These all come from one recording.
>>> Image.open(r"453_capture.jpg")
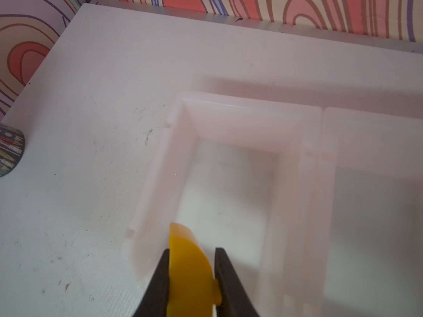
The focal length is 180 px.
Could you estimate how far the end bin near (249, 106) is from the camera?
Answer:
Estimated at 15.2 cm.
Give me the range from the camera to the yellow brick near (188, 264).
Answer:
About 7.5 cm.
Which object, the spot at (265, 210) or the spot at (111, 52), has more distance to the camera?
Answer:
the spot at (111, 52)
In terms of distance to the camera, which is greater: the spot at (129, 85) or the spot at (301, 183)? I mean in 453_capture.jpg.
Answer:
The spot at (129, 85).
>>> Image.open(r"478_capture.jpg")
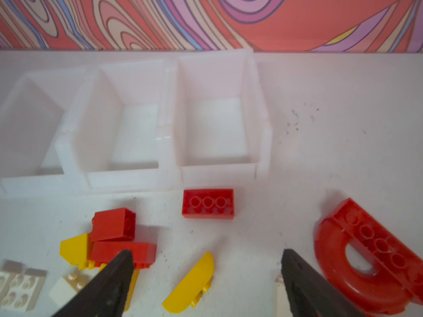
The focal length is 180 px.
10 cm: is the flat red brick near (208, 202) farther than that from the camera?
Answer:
Yes.
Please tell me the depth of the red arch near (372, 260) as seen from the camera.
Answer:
It's about 19.5 cm away.
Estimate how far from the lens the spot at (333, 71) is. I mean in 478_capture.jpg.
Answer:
Close to 34.5 cm.
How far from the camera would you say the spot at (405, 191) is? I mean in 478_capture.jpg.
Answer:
Roughly 23.9 cm.
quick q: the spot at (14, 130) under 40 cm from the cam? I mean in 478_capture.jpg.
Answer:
Yes.
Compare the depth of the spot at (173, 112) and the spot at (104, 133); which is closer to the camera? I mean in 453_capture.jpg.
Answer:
The spot at (173, 112), I think.
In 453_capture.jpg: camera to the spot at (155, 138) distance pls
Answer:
That's 24.2 cm.
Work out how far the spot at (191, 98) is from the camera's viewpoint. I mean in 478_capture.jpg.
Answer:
I'd say 31.6 cm.
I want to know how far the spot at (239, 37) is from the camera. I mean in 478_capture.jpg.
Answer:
It's 40.0 cm away.
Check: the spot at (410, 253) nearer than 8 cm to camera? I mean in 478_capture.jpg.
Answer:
No.
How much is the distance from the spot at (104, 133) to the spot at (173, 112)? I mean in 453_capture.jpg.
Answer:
16.1 cm
